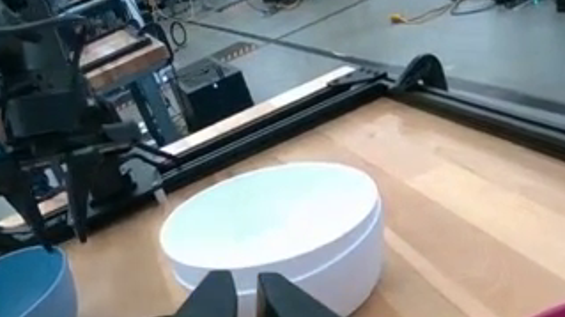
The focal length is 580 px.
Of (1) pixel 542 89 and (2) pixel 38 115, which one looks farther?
(1) pixel 542 89

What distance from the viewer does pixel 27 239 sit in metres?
0.679

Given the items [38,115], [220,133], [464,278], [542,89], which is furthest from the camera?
[542,89]

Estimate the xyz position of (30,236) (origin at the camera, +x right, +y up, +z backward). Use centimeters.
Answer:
(-31.8, -9.8, -68.6)

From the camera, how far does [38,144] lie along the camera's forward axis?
475 millimetres

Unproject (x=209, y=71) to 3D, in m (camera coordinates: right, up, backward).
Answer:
(-0.360, 0.420, -2.817)

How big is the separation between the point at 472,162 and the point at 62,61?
0.382 metres

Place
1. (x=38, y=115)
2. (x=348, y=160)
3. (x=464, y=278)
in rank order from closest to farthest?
(x=464, y=278) < (x=38, y=115) < (x=348, y=160)

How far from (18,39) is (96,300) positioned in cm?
25.1

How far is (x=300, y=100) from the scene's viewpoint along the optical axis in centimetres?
82.5

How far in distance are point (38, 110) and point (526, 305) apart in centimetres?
37.9

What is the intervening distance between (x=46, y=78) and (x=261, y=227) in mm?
231

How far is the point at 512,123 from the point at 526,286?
215 millimetres

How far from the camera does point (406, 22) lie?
4.435 meters

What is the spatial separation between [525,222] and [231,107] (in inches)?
90.42

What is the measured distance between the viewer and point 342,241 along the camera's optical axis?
36.0 centimetres

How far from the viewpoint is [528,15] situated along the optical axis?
13.014ft

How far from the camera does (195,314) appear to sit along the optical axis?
82mm

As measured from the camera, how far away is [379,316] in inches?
15.36

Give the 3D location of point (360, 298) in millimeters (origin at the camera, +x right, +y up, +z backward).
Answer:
(51, -93, -386)

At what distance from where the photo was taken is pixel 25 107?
0.446m

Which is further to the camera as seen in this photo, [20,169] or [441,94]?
[441,94]

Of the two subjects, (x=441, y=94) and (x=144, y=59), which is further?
(x=144, y=59)
